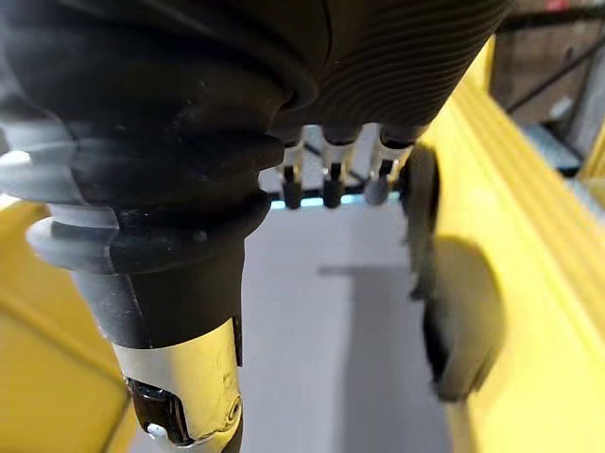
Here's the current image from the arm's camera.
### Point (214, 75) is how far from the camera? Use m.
Approximately 0.049 meters.

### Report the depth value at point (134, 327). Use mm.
Looks like 71 millimeters.

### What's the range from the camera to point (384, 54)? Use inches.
2.6 inches or so.

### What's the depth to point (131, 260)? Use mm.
The depth is 58 millimeters.

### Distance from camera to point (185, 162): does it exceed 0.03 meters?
yes

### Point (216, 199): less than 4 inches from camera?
yes

